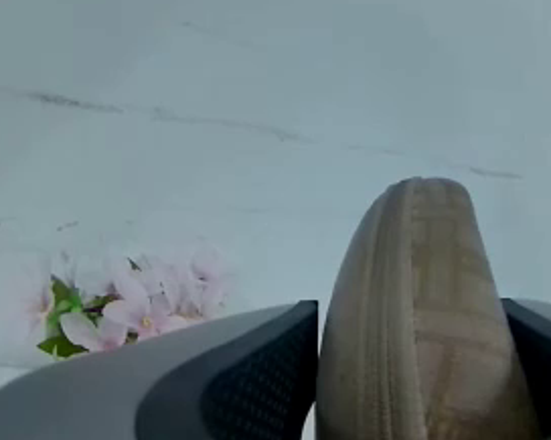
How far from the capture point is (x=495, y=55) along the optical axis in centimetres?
49.3

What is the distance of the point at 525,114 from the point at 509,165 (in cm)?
16.2

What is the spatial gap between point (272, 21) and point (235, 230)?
0.879 feet

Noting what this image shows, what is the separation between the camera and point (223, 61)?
0.35 meters

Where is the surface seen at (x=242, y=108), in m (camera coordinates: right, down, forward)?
(-0.046, -0.133, 0.373)

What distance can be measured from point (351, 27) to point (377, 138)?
0.18m

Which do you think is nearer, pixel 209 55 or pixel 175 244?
pixel 209 55

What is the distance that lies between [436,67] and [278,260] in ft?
1.40

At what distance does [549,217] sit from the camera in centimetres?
75.3

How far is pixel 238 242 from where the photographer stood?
41.7 cm

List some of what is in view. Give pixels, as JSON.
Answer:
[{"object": "case", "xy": [428, 428]}]

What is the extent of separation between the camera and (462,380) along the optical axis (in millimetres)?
74

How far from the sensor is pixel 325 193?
1.450ft

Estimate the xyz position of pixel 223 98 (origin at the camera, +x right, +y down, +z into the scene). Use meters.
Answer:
(-0.067, -0.141, 0.363)

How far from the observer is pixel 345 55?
39.3 cm

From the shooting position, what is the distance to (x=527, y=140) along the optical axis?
60.7cm

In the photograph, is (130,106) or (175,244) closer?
(130,106)

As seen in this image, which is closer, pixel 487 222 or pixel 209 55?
pixel 209 55
